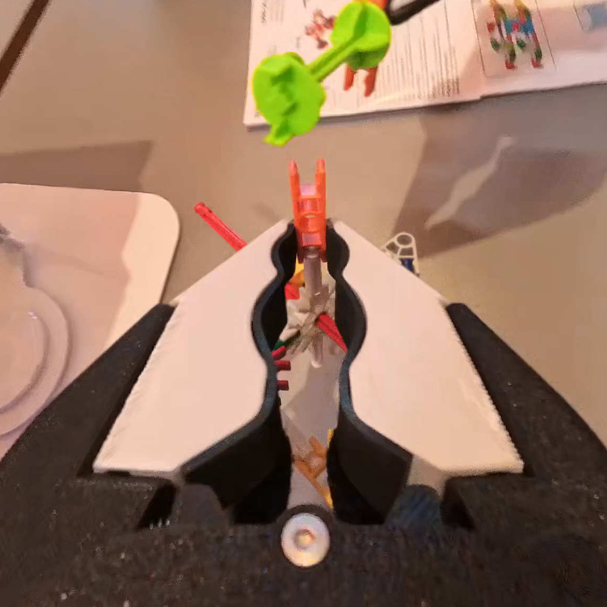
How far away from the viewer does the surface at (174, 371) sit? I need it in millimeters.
Estimated at 81 mm.

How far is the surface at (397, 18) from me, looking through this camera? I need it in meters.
Maybe 0.118 m.

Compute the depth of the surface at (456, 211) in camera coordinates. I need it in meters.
0.229 m.

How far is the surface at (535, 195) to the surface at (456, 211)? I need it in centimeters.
Just about 4.3 cm.

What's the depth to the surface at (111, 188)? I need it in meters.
That's 0.278 m.

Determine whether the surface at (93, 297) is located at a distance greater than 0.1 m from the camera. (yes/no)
Yes

